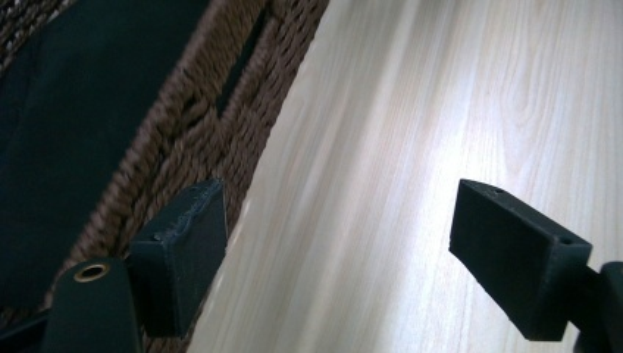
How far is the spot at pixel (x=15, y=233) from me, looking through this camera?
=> 18.0 cm.
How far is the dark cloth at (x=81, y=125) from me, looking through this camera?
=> 20.2 cm.
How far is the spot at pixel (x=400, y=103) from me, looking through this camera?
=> 24.7 cm.
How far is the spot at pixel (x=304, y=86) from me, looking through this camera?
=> 26.2 cm.
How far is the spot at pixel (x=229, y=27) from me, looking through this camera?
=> 14.6 cm.
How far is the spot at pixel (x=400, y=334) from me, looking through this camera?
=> 19.2 cm.
